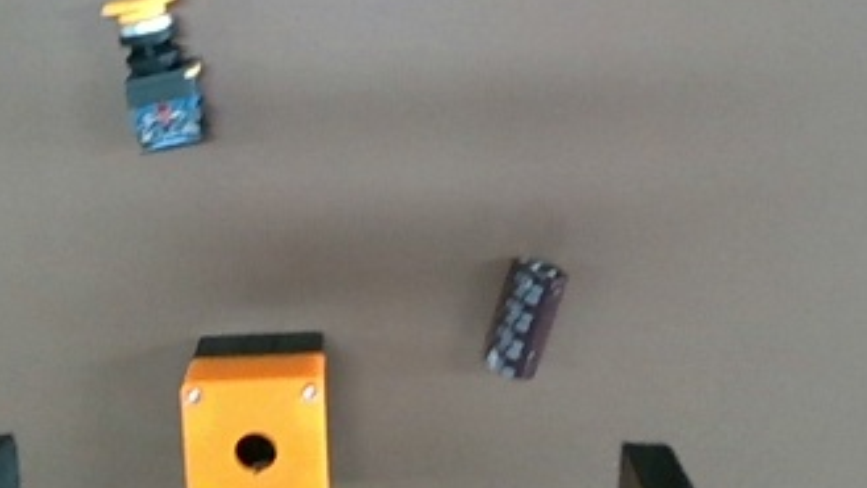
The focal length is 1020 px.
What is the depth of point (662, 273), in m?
0.582
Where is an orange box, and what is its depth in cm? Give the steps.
Pixel: (251, 396)
Endpoints: (183, 431), (326, 426)
Size in pixels = sqrt((326 - 183)^2 + (431 - 426)^2) = 143 px
Actual size: about 7.2 cm
Depth = focal length * actual size / size in pixels = 1020 * 7.2 / 143 = 51.4 cm
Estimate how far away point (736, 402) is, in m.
0.598
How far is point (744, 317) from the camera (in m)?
0.589
